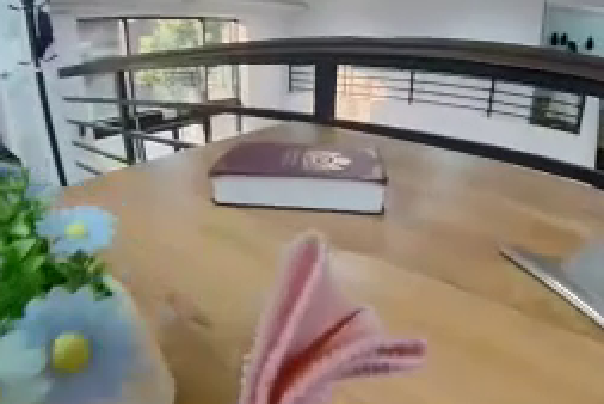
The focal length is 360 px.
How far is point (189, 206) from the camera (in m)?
0.45
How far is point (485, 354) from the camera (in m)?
0.23
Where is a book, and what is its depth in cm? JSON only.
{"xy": [256, 173], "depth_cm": 43.3}
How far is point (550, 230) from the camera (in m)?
0.39
